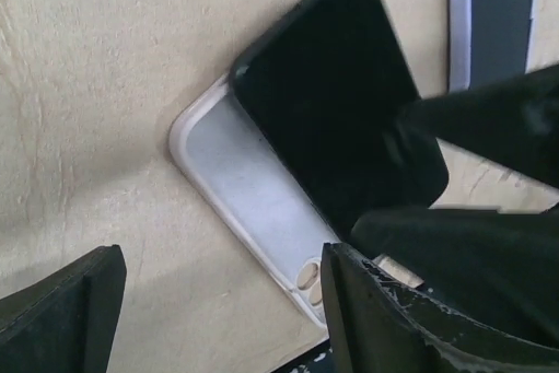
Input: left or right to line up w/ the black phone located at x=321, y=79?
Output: That's right.
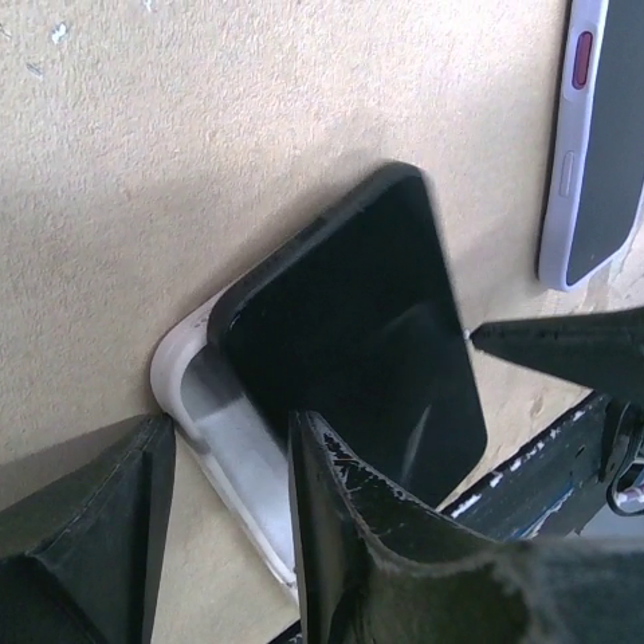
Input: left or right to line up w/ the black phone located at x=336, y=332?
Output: That's right.
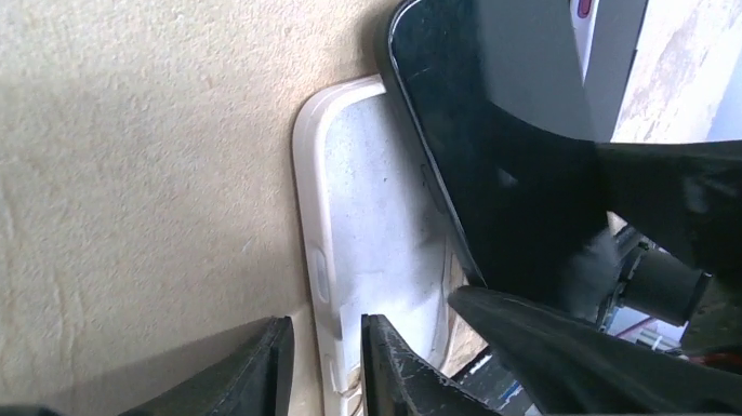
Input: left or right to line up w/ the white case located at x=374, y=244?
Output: That's right.
